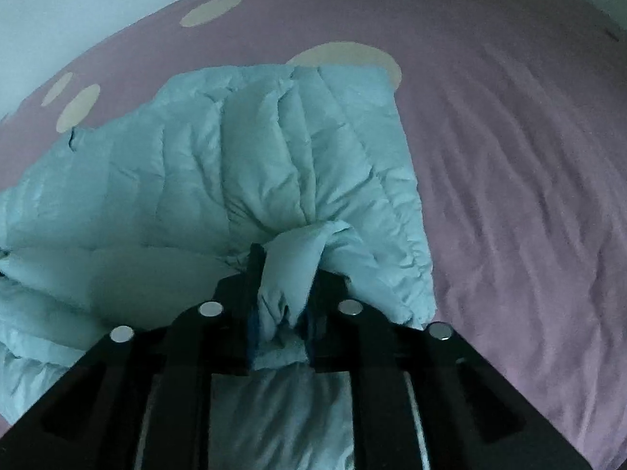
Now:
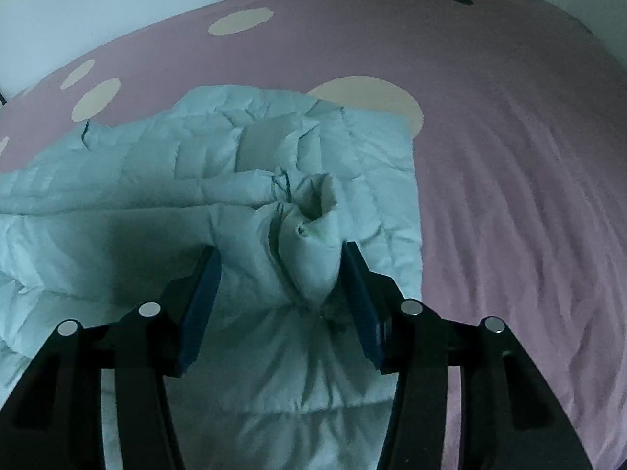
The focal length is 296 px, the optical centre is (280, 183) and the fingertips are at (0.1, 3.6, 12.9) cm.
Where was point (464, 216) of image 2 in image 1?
[456, 154]
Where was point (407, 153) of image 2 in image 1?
[389, 101]
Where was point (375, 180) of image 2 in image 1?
[361, 127]
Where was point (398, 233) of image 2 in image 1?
[392, 174]
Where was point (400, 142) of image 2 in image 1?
[381, 92]
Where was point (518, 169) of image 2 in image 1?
[503, 108]
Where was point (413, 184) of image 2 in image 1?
[400, 129]
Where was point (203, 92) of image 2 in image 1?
[181, 79]
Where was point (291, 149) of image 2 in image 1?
[271, 109]
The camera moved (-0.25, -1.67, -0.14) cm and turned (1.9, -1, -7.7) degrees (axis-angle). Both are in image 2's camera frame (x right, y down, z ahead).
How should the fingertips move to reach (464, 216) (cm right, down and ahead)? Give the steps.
Same point in image 1: (456, 154)
Lens distortion: too large to triangulate
Depth ≈ 15.9 cm
Right of the camera ≈ 11.6 cm
Down from the camera ≈ 2.0 cm
Offset = (right, down, depth) - fingertips = (11.6, 2.0, 15.9) - (0.1, 3.6, 12.9) = (11.5, -1.6, 3.0) cm
Between the fingers? no
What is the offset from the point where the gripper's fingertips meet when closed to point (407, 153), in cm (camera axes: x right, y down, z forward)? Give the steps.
Same point in image 1: (389, 101)
Lens distortion: too large to triangulate
Depth ≈ 18.2 cm
Right of the camera ≈ 8.4 cm
Down from the camera ≈ -2.0 cm
Offset = (right, down, depth) - fingertips = (8.4, -2.0, 18.2) - (0.1, 3.6, 12.9) = (8.3, -5.6, 5.3) cm
Between the fingers? no
